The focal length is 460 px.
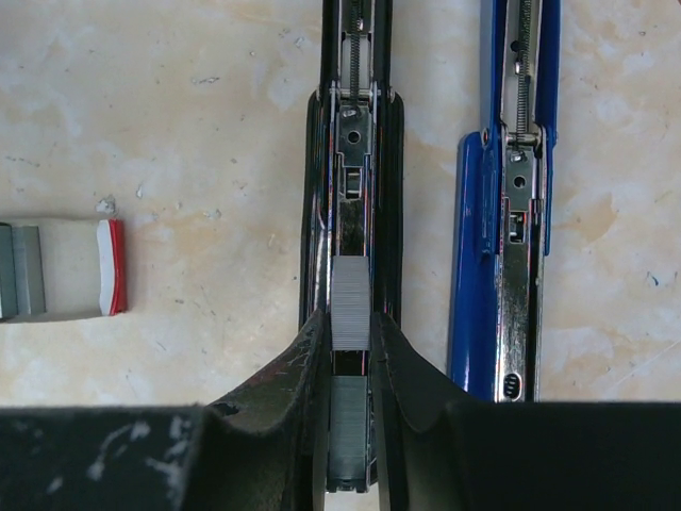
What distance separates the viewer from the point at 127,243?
0.626 ft

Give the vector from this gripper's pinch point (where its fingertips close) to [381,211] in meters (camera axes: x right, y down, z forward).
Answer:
(0.009, -0.037, 0.010)

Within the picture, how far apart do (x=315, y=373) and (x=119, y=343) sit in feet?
0.430

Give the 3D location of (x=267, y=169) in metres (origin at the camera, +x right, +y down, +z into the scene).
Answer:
(-0.029, -0.034, 0.186)

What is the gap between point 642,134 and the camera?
176mm

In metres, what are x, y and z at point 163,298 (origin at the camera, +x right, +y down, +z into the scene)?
(-0.071, 0.017, 0.190)

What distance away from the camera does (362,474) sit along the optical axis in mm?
156

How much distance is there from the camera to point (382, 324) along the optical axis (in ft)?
0.413

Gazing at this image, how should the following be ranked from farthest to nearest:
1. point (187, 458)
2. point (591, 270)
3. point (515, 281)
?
point (591, 270), point (515, 281), point (187, 458)

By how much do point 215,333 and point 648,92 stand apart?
200mm

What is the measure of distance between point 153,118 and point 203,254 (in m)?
0.058

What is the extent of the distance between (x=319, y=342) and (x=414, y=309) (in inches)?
3.11

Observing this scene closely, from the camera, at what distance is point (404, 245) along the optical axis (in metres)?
0.183

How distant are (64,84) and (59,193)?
0.143 feet

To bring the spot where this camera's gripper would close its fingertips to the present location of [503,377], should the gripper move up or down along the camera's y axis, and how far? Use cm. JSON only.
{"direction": "down", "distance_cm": 2.1}

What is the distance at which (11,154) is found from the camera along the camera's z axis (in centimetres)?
19.3

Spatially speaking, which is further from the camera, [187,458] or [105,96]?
[105,96]

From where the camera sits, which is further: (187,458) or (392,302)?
(392,302)

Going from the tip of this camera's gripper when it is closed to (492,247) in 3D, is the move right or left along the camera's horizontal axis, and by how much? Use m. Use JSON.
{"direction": "right", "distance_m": 0.047}

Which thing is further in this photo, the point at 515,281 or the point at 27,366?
the point at 27,366

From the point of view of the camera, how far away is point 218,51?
186 millimetres

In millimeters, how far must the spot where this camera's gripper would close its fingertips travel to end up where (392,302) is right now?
28

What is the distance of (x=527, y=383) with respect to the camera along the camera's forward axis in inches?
6.08

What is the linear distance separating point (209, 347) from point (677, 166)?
0.203m

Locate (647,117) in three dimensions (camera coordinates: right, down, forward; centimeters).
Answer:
(12.3, -5.5, 17.6)

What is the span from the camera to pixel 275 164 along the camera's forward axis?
0.610 feet

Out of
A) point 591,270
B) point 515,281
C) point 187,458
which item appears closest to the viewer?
point 187,458
